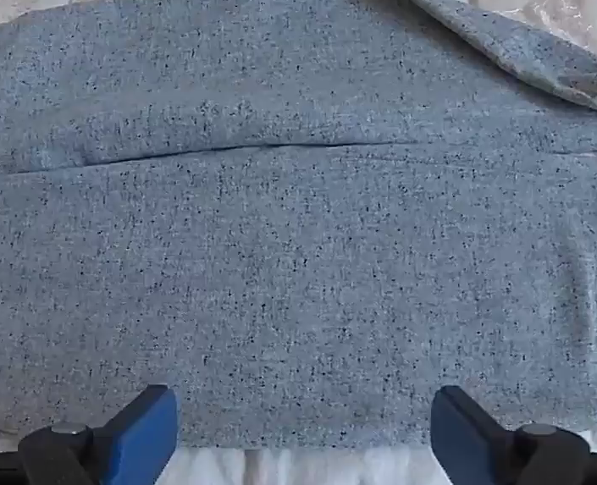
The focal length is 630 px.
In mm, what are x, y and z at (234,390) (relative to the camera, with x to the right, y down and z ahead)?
(-38, 87, 358)

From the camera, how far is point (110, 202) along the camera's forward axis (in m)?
0.43

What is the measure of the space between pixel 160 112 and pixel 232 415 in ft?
0.70

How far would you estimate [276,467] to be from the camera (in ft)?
1.09

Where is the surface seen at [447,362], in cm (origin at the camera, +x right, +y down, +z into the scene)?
(8.6, 7.0, 35.0)

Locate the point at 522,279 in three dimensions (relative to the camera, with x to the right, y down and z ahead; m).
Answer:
(0.138, 0.023, 0.369)

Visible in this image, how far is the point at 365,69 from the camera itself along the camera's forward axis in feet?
1.49

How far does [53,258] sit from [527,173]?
330mm

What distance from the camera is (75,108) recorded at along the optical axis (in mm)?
455

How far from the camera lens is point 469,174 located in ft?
1.32

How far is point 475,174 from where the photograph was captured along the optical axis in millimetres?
403

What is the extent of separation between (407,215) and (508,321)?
9.5 centimetres

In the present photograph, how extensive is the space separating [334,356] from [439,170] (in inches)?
5.63

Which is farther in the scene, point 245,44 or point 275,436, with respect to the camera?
point 245,44

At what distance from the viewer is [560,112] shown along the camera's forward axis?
0.41m

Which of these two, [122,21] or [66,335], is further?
[122,21]

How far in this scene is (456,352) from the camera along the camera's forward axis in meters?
0.35

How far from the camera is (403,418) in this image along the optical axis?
0.34 meters

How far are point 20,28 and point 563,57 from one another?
1.550 feet

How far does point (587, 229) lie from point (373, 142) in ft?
0.51
